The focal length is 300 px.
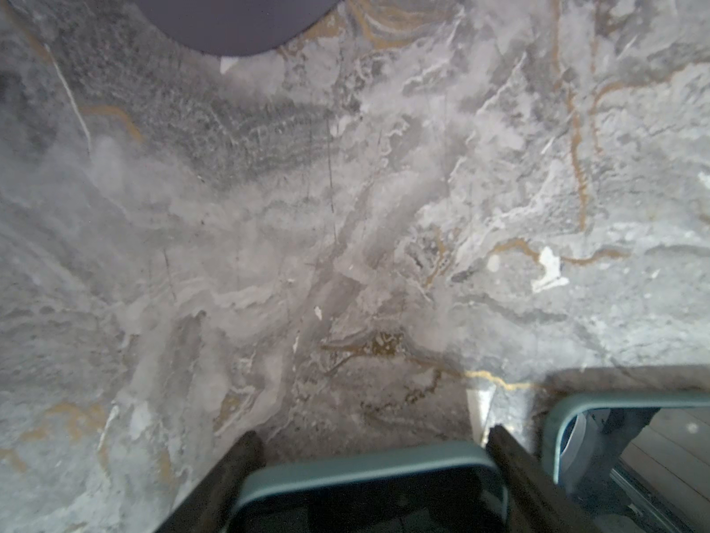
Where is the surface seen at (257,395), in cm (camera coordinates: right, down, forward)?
(-3.1, 3.9, 9.8)

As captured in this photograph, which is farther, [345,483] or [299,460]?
[299,460]

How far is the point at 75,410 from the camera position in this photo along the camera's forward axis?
0.326 ft

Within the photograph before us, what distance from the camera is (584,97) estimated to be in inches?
3.65

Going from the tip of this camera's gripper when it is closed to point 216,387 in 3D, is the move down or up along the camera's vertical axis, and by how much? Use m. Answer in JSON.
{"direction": "up", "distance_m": 0.017}

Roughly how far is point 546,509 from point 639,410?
0.179ft

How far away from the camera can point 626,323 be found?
0.095 metres

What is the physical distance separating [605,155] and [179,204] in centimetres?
13.6

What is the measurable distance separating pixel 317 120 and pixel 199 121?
0.117 feet

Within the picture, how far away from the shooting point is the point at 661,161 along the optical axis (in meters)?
0.093

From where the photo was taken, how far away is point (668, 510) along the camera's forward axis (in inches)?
3.48

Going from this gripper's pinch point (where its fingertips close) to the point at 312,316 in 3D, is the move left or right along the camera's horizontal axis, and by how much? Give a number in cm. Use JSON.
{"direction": "left", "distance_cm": 1.8}

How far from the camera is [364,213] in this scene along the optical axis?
9.5 centimetres

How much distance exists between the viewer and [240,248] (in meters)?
0.096

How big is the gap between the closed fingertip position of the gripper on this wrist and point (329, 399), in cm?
1.9

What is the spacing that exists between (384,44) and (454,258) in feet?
0.215

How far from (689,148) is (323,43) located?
0.122m

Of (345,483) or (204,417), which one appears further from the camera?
(204,417)

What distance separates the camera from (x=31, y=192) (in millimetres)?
97

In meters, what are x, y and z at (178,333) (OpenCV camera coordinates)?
(-0.056, 0.020, 0.098)

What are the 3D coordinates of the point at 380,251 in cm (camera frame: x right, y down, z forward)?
(0.8, -0.4, 9.6)

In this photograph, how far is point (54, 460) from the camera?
0.100 m

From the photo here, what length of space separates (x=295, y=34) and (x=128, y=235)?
7.7 centimetres

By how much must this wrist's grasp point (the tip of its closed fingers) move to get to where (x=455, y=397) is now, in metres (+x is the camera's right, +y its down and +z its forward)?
(0.029, -0.013, 0.005)
